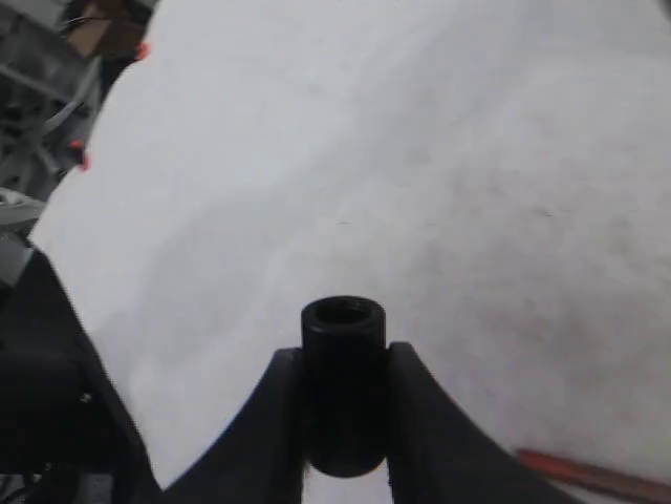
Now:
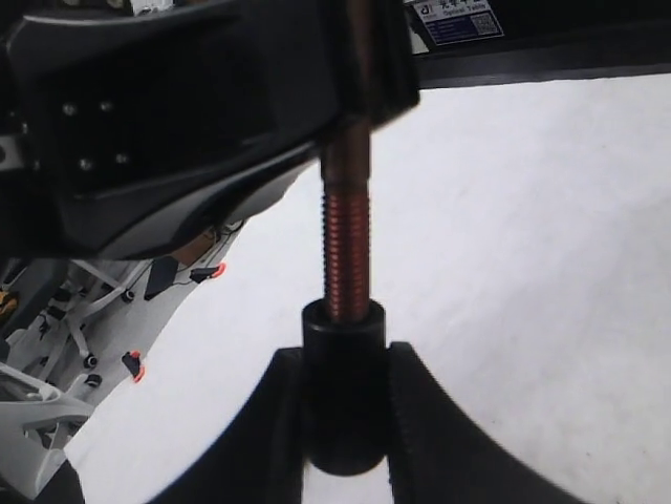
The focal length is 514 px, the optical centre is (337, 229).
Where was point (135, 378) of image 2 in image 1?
[82, 167]
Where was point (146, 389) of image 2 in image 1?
[93, 176]
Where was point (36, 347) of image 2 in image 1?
[4, 168]
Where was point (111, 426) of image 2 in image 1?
[68, 214]
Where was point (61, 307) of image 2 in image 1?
[16, 125]
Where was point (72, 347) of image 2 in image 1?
[44, 162]
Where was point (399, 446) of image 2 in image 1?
on the gripper
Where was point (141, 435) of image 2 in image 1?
[95, 217]
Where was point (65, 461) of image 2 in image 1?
[34, 250]
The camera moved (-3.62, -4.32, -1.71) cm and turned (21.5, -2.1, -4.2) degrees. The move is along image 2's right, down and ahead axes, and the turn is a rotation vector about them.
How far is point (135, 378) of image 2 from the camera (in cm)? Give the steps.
Same point in image 1: (82, 167)
Lens distortion: small
Without the rotation = (82, 167) rotated by (-21.5, 2.1, 4.2) degrees = (99, 344)
Shift in x = 99 - 135 = -36 px
Pixels from centre = 99 - 337 = -238 px
Depth = (focal length × move right - pixels from centre × move ahead) / shift = (514 × (-3.62) - (-238) × (-1.71)) / (-36) = (-1860.68 - 406.98) / (-36) = -2267.66 / (-36) = 63.0 cm
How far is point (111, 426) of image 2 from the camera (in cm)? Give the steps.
Same point in image 1: (68, 214)
Lens distortion: small
Without the rotation = (68, 214) rotated by (-21.5, 2.1, 4.2) degrees = (73, 392)
Shift in x = 73 - 111 = -38 px
Pixels from centre = 73 - 337 = -264 px
Depth = (focal length × move right - pixels from centre × move ahead) / shift = (514 × (-3.62) - (-264) × (-1.71)) / (-38) = (-1860.68 - 451.44) / (-38) = -2312.12 / (-38) = 60.8 cm
